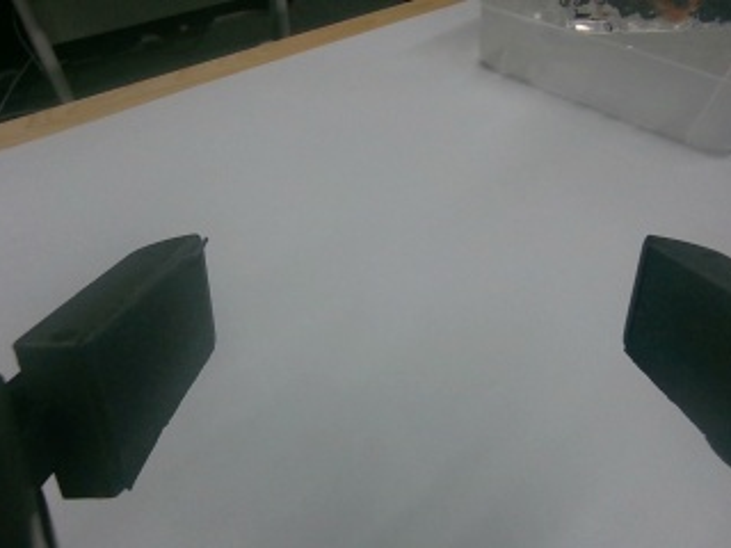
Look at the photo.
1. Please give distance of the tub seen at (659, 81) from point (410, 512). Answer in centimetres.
About 32.0 centimetres
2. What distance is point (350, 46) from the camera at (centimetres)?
About 44.3 centimetres
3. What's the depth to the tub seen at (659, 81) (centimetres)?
About 32.4 centimetres
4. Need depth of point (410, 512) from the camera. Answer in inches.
About 6.8 inches
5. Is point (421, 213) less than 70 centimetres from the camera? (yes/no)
Yes
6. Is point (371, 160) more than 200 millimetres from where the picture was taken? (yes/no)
Yes
